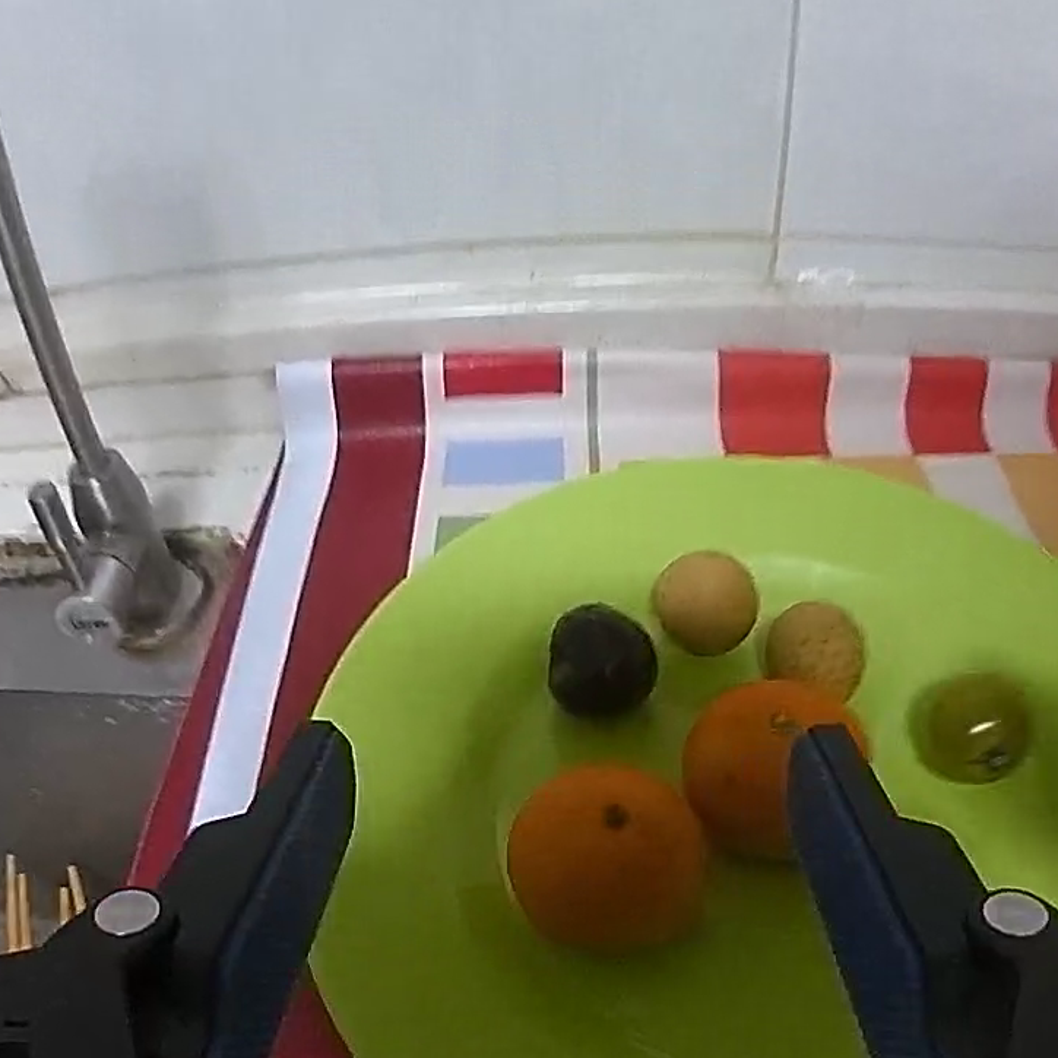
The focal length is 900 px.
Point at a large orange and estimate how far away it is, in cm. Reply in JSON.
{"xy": [608, 859], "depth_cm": 15.7}
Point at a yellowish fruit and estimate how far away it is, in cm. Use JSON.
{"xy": [706, 596], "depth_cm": 22.4}
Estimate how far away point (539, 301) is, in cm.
30.2
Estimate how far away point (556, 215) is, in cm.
29.3
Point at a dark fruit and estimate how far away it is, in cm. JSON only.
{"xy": [599, 655], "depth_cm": 20.8}
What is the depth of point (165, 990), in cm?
6.9
